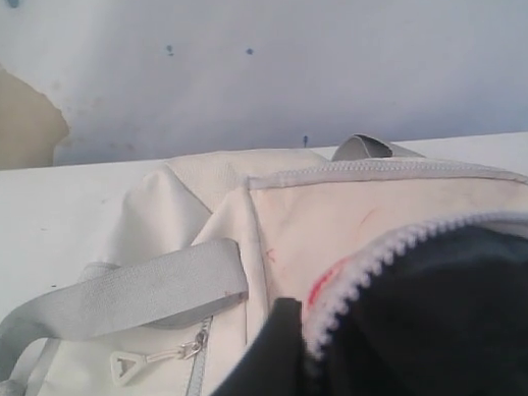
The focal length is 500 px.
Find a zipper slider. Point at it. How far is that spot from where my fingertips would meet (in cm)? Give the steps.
Where the fingertips would meet: pixel (310, 328), depth ≈ 12.0 cm
Zipper slider: pixel (126, 364), depth ≈ 36.3 cm
Ahead = object depth - fingertip depth = 36.3 - 12.0 = 24.3 cm
Right of the fingertips ≈ -12.8 cm
Down from the fingertips ≈ 9.0 cm
Straight-line distance = √(ahead² + right² + down²) = √(24.3² + (-12.8)² + 9.0²) = 28.9 cm
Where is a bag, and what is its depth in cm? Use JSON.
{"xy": [221, 234], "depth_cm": 36.9}
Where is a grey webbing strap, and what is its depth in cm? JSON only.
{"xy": [199, 278], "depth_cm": 34.3}
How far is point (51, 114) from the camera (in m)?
0.495
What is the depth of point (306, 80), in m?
0.550
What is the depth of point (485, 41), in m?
0.562
